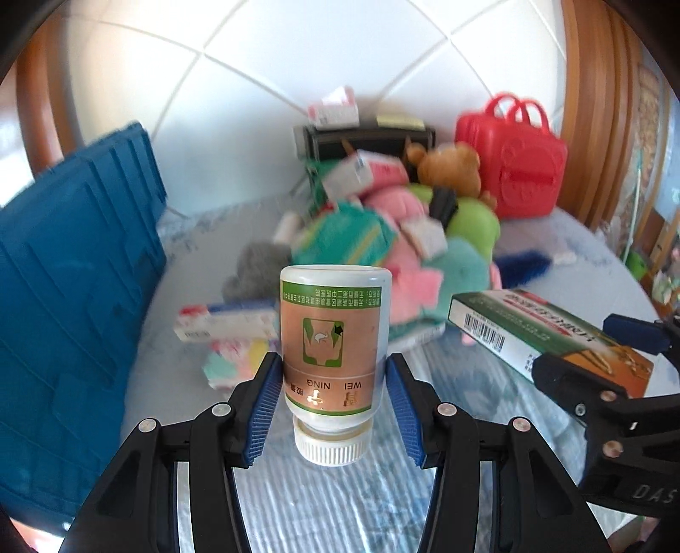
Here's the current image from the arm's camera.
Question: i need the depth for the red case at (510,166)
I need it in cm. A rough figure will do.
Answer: 40 cm.

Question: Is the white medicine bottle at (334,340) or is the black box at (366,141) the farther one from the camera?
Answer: The black box.

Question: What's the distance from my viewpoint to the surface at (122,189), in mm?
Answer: 248 mm.

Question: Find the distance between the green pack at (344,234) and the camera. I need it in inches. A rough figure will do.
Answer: 11 in.

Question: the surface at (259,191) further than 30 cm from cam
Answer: Yes.

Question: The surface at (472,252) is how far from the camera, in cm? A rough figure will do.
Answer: 29 cm.

